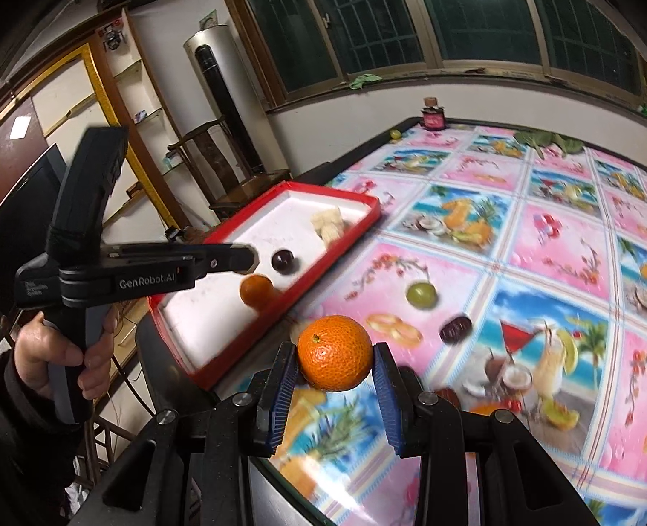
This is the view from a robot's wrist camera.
> Estimate depth: the patterned tablecloth near x=539, y=252. (in centimeters) Digits only.
20.8
> What's nearer the camera in this picture, the small yellow-green fruit near x=395, y=134 or the surface at x=402, y=278?
surface at x=402, y=278
> From where the camera sits, does the green fruit near x=421, y=293 lie nearer than the small orange near x=255, y=289? Yes or no?
Yes.
> Please tell me whether the surface at x=360, y=373 or the surface at x=371, y=223 is farther from the camera.
surface at x=371, y=223
